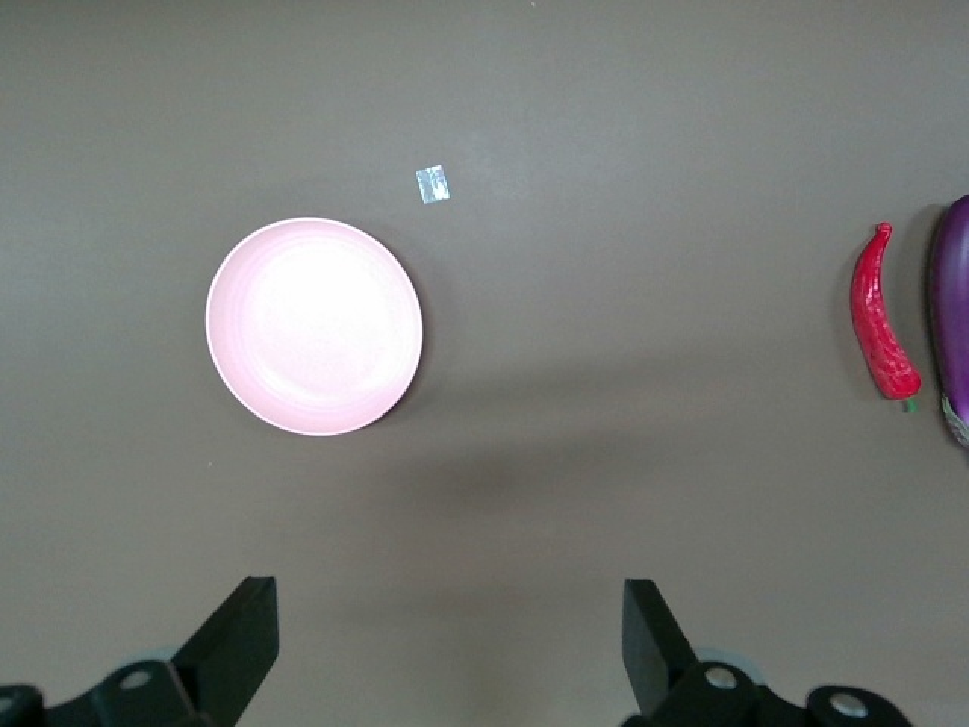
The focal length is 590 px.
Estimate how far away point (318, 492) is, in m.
0.583
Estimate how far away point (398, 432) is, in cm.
56.9
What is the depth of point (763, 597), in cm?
58.9
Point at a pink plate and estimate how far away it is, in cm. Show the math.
Pixel: (314, 326)
Edges: (314, 218), (314, 435)
Size in pixels = 435 - 218 = 217 px
Real size ≈ 19.7 cm
Distance = focal length · real size / size in pixels = 590 · 19.7 / 217 = 53.6 cm
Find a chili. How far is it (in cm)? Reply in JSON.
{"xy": [881, 314], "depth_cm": 51.9}
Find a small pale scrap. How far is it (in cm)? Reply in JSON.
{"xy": [432, 184], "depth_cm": 52.8}
